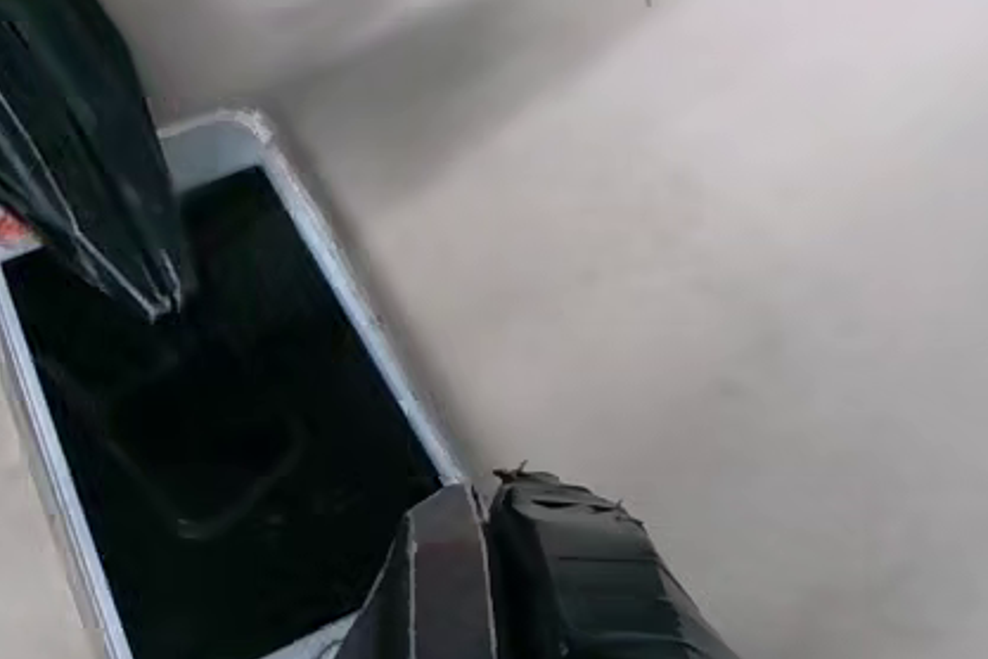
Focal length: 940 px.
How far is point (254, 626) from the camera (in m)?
0.137
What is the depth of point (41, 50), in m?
0.135
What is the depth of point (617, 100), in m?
0.189
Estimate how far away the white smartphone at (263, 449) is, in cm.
15.0
